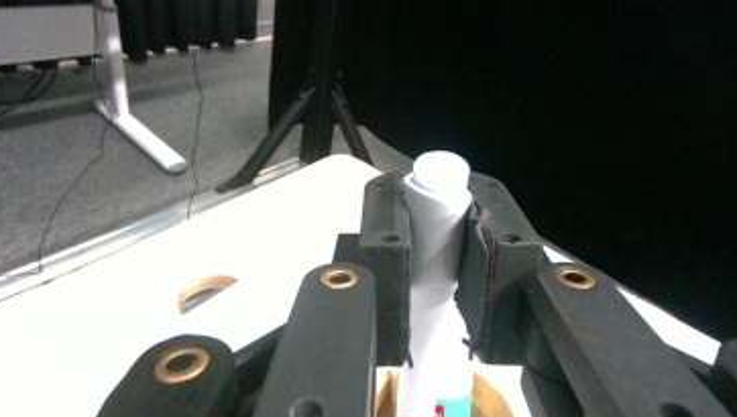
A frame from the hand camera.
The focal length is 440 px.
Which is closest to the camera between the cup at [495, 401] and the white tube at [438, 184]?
white tube
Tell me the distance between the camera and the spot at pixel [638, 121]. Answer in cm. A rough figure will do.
79
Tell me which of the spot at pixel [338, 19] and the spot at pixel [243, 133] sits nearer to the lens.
spot at pixel [338, 19]
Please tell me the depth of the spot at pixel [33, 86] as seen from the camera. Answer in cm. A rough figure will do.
161
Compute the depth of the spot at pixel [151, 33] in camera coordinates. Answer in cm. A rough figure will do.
194
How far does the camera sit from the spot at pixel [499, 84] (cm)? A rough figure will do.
96
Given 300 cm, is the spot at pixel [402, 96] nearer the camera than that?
yes
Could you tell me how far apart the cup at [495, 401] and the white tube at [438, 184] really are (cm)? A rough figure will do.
15
